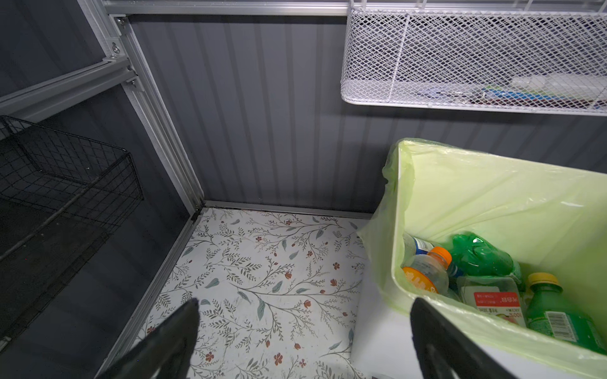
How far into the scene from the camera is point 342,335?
415 mm

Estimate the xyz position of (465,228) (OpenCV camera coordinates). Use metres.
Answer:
(0.268, 0.060, 0.354)

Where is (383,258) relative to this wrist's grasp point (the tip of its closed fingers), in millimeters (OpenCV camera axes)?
(74, 8, 102)

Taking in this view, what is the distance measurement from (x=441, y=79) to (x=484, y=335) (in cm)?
29.1

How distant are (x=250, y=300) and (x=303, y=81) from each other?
1.456 feet

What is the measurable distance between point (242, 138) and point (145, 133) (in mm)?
217

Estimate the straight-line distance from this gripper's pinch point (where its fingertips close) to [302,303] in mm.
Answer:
404

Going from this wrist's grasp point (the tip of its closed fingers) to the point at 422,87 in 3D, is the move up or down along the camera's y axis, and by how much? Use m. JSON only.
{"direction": "up", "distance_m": 0.185}

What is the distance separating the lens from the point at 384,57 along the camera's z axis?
27.7cm

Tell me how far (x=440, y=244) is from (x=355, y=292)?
0.651 ft

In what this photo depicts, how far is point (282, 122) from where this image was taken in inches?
19.38

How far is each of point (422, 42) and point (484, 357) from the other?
309 millimetres

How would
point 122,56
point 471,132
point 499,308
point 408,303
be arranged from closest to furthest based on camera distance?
point 408,303 < point 499,308 < point 122,56 < point 471,132

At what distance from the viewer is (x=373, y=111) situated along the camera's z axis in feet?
1.485

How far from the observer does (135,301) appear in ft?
1.626

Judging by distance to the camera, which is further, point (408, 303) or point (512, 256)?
point (512, 256)

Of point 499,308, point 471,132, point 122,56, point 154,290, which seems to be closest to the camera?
point 499,308

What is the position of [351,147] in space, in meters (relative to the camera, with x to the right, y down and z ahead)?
(0.115, -0.094, 0.515)

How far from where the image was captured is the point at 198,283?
48.7cm

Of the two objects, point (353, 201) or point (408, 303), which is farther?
point (353, 201)

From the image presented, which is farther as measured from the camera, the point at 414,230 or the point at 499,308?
the point at 414,230

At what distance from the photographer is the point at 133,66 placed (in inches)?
16.46

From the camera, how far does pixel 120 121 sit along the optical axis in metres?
0.430

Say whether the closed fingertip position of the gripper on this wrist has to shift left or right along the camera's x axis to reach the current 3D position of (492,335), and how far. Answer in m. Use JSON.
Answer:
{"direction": "right", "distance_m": 0.137}

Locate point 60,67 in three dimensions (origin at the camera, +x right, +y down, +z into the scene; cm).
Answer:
(-37.6, -17.7, 32.8)

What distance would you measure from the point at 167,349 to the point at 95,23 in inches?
20.97

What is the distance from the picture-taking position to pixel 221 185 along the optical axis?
653 millimetres
